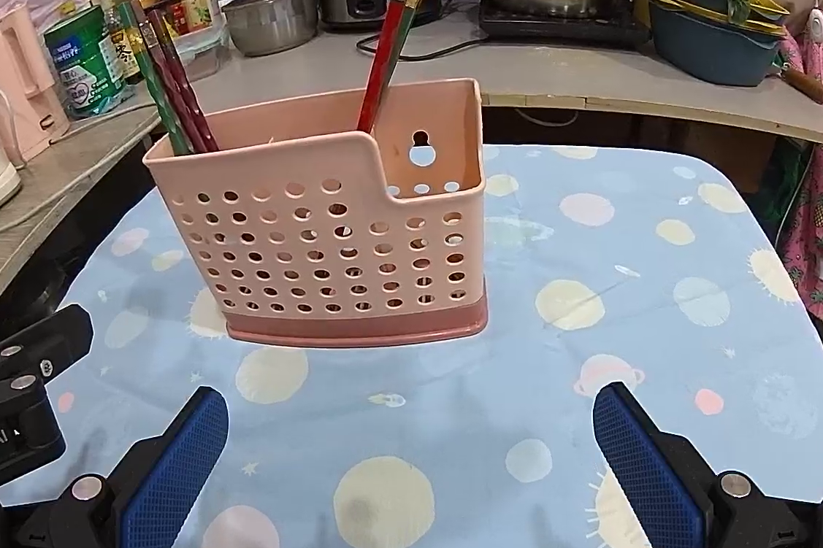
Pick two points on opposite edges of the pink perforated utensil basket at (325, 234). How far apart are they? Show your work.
Physical size ≈ 16.0 cm
Edges: (308, 96), (333, 347)
Apparent size = √((333 - 308)² + (347 - 96)²) = 252 px
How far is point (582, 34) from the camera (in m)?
0.606
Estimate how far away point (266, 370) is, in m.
0.284
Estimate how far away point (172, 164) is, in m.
0.213
